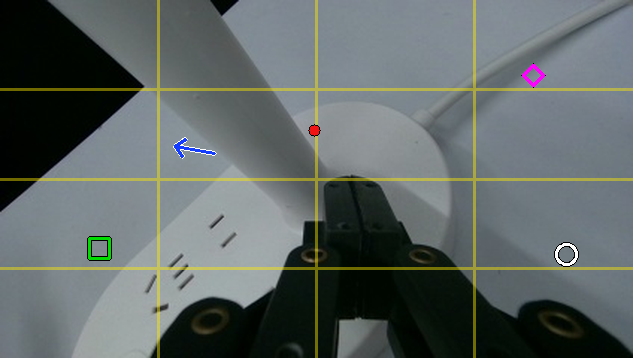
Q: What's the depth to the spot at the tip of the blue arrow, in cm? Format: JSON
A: {"result_cm": 24.1}
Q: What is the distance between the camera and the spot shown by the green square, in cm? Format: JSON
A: {"result_cm": 21.7}
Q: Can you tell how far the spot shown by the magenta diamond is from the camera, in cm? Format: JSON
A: {"result_cm": 15.2}
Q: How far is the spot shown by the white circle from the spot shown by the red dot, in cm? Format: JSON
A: {"result_cm": 10.6}
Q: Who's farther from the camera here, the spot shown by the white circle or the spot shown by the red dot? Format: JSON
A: {"result": "spot shown by the red dot"}
